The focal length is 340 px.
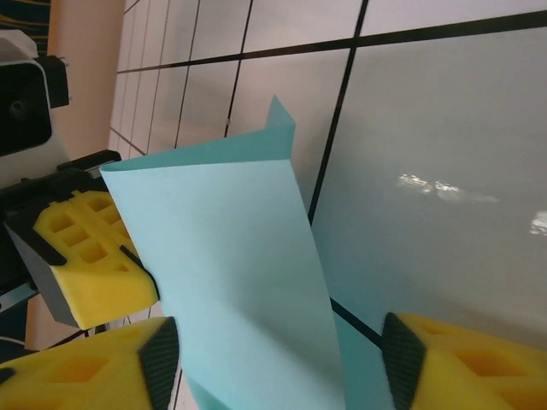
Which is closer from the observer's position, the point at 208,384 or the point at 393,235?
the point at 393,235

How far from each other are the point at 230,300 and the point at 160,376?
0.033 metres

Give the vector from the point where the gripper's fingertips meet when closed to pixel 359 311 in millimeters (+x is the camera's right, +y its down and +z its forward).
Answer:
(29, 3, 29)

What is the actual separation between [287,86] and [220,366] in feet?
0.426

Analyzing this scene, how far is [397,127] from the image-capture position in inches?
4.46

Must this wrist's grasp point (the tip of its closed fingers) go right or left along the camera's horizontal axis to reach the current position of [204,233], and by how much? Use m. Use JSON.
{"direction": "left", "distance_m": 0.023}

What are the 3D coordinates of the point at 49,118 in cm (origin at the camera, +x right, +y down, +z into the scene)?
(-10.8, -4.4, 16.2)

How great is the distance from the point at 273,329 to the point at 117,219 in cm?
10.1

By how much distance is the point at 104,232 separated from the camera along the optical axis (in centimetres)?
15.0

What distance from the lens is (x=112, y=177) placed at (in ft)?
0.391

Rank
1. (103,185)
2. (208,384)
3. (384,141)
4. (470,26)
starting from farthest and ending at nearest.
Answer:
(103,185)
(208,384)
(384,141)
(470,26)

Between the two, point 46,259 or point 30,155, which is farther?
point 30,155

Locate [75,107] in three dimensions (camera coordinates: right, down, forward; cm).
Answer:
(-37.2, -19.1, 63.0)

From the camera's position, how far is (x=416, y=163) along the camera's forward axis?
10.6cm

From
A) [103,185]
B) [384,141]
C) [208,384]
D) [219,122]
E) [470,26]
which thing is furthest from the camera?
[219,122]

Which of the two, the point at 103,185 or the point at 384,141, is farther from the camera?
the point at 103,185

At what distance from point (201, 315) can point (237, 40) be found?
174mm

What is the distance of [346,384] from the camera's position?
0.125 m

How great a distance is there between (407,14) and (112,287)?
14.9 centimetres

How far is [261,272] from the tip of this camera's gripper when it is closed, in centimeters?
1.8

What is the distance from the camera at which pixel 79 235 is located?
0.148m

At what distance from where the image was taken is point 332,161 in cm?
13.7

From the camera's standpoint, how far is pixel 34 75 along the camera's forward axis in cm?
14.5

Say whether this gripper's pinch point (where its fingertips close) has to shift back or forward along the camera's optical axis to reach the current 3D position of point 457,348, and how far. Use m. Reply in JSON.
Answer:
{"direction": "back", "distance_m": 0.024}

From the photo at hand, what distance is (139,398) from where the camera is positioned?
2.74 inches

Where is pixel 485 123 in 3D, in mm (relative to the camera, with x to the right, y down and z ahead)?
(57, -23, 90)

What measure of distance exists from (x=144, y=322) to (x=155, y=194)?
0.042 m
